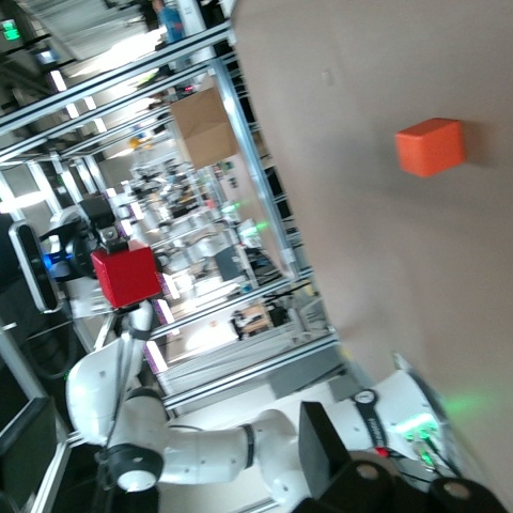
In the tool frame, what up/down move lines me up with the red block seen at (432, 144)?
Up by 151 millimeters.
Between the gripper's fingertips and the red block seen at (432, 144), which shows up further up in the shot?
The red block seen at (432, 144).
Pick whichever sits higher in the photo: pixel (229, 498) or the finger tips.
The finger tips.
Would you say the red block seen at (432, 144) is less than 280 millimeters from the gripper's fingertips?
No.
